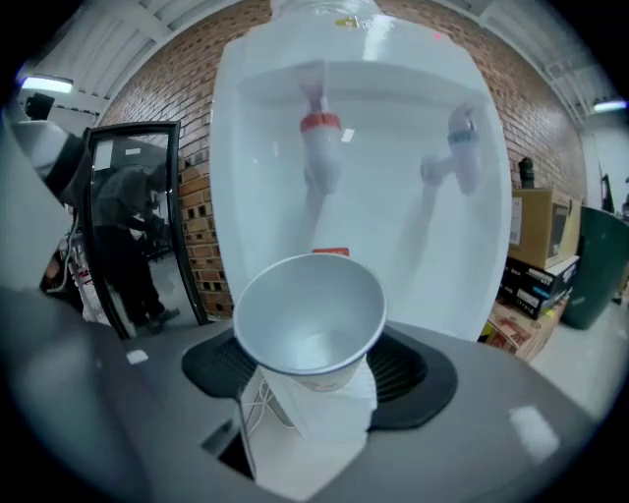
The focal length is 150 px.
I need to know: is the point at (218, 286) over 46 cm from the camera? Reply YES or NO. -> YES
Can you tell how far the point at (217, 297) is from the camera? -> about 64.7 cm
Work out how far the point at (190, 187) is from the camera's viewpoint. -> about 52.0 cm
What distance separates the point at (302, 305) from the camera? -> about 9.9 cm
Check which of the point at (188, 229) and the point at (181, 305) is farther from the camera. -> the point at (188, 229)
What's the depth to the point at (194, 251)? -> about 59.6 cm
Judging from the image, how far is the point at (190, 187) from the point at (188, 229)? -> about 19.6 cm
